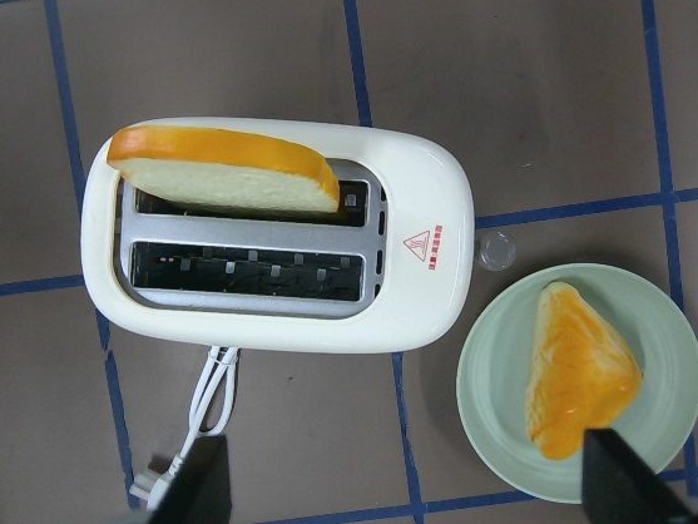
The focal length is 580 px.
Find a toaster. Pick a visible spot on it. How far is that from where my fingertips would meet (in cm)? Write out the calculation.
Where the fingertips would meet: pixel (401, 443), depth ≈ 16.0 cm
Toaster: pixel (369, 277), depth ≈ 32.5 cm
Ahead = object depth − fingertip depth = 32.5 − 16.0 = 16.5 cm
Right of the fingertips ≈ -0.6 cm
Down from the fingertips ≈ -3.3 cm
Straight-line distance = √(ahead² + right² + down²) = √(16.5² + (-0.6)² + (-3.3)²) = 16.8 cm
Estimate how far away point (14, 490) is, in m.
0.511
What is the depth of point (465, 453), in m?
0.499
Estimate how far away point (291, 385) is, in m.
0.497
